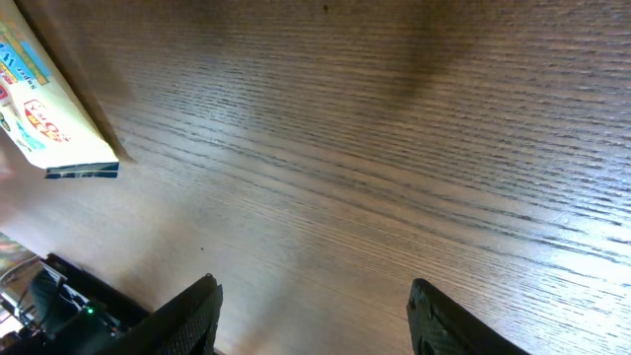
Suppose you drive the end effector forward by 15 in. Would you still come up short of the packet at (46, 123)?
no
